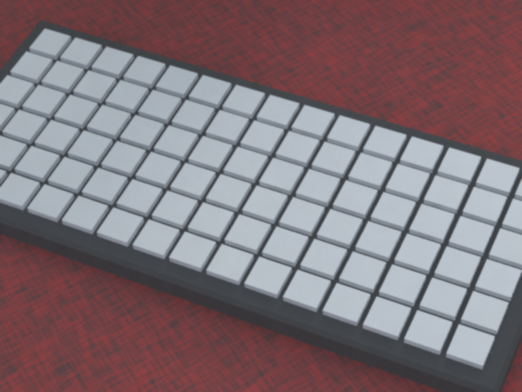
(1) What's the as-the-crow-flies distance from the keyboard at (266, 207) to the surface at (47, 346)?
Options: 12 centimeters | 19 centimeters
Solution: 12 centimeters
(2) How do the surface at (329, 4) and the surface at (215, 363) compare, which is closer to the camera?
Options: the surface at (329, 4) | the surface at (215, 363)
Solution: the surface at (215, 363)
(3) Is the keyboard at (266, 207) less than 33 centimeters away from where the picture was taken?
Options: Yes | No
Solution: No
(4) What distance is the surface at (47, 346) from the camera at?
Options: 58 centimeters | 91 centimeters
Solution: 58 centimeters
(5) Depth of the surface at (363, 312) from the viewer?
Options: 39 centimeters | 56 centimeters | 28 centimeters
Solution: 56 centimeters
